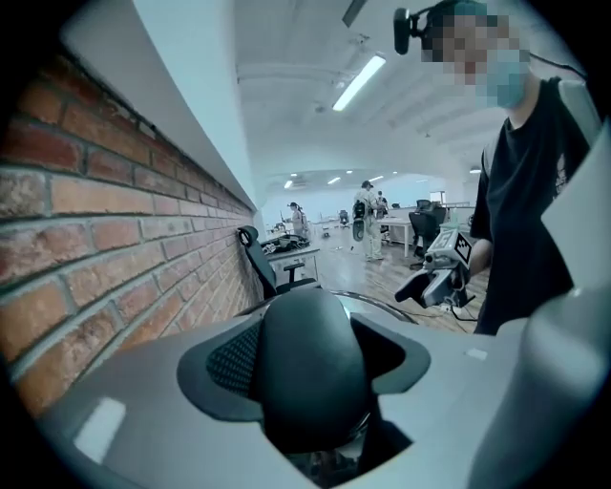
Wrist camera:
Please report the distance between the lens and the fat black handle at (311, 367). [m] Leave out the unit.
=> 0.068
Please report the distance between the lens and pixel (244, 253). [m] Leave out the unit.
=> 1.259
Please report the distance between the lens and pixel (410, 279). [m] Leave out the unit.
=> 0.292
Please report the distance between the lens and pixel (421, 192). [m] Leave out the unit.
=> 4.021
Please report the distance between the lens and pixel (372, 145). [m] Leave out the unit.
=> 2.956
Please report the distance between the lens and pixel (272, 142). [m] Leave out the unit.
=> 2.487
